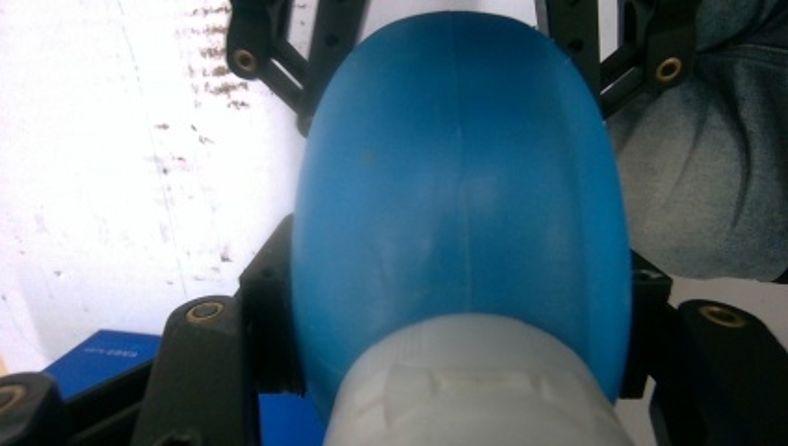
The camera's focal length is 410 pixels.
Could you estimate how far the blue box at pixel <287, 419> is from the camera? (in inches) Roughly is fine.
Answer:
11
